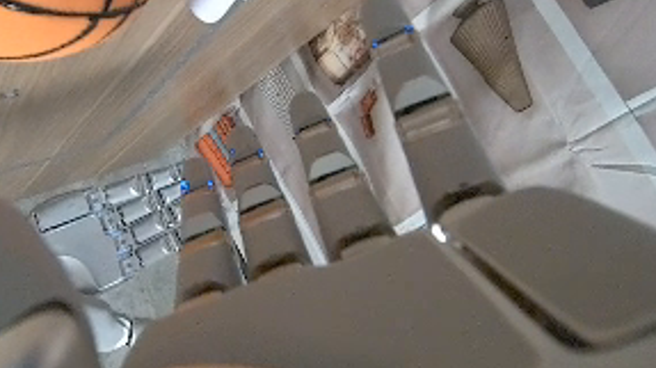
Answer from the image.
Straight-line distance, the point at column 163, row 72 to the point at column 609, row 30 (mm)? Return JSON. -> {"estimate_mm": 462}
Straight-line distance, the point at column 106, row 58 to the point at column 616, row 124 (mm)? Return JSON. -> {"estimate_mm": 513}
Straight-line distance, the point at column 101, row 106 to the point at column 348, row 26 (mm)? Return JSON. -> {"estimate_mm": 365}
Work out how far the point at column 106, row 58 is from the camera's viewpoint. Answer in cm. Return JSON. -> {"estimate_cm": 46.6}
